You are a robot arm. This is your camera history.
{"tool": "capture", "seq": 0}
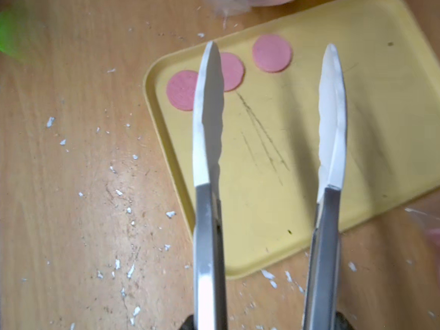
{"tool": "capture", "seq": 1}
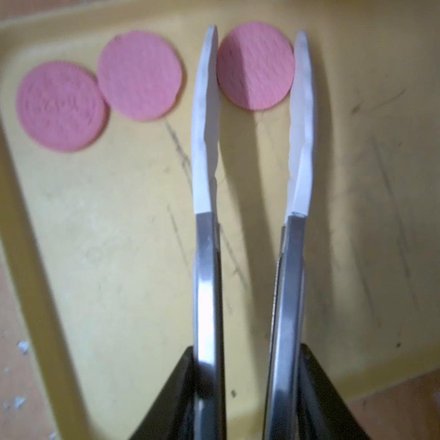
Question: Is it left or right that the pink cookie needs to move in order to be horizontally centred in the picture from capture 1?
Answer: right

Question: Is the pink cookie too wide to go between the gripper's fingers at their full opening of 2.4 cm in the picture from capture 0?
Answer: Yes.

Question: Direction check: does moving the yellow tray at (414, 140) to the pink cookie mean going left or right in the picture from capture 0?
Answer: left

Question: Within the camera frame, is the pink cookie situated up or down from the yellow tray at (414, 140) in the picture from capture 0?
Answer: up

